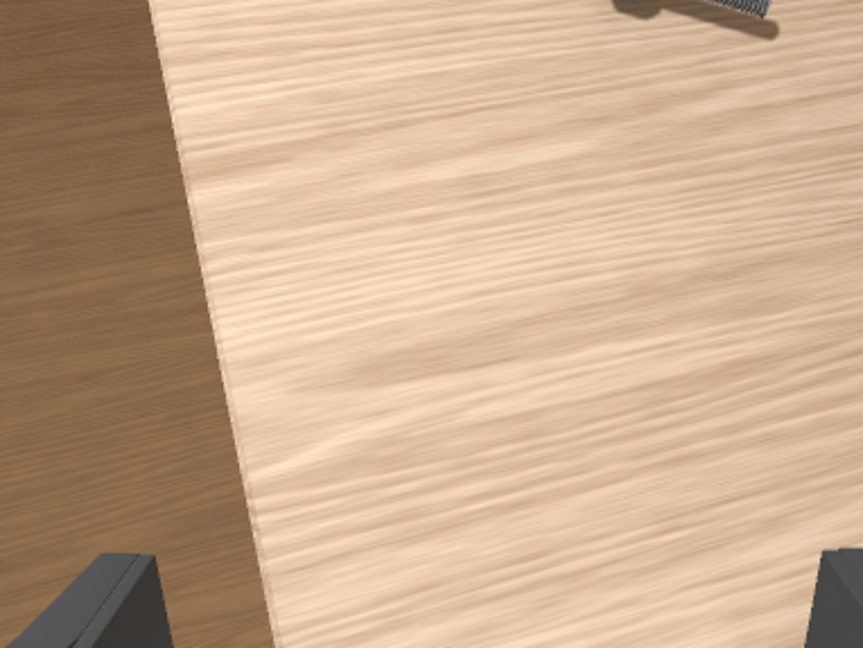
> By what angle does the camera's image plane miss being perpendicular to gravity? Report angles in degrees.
Around 27 degrees.
